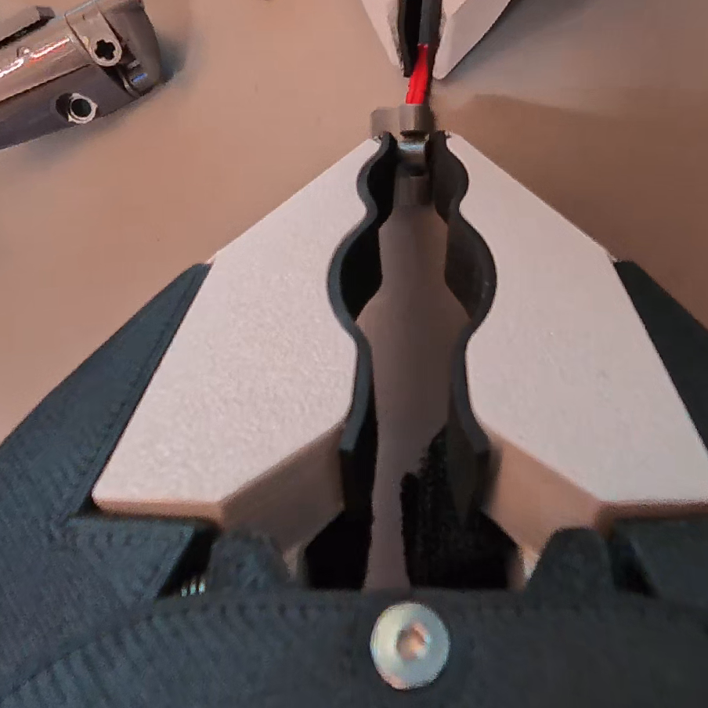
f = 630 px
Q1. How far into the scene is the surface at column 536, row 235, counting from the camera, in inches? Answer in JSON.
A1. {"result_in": 3.8}

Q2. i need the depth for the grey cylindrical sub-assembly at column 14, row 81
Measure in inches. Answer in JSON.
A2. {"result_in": 5.7}

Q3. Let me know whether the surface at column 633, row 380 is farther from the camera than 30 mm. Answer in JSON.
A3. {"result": true}

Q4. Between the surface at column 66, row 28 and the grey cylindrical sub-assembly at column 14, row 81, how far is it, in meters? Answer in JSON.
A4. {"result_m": 0.018}

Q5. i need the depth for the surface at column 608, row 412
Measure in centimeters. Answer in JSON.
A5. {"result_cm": 7.3}

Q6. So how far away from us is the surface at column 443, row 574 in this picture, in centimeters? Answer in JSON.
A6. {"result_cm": 16.6}

